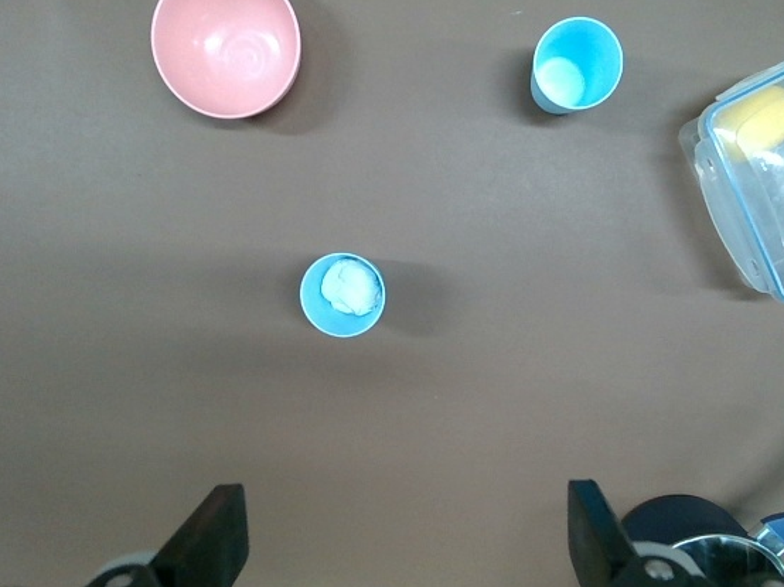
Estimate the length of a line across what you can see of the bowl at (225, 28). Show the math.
Actual span ≈ 13.2 cm
Opposite edges: (152, 39), (299, 39)
Span in pixels = 299 − 152 = 147 px
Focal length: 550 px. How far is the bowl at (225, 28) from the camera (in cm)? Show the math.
Distance = focal length × actual span / span in pixels = 550 × 13.2 / 147 = 49.4 cm
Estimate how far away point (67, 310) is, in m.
0.574
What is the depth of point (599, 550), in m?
0.116
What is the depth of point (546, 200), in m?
0.558
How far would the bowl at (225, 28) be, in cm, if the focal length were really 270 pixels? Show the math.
Distance = focal length × actual span / span in pixels = 270 × 13.2 / 147 = 24.2 cm
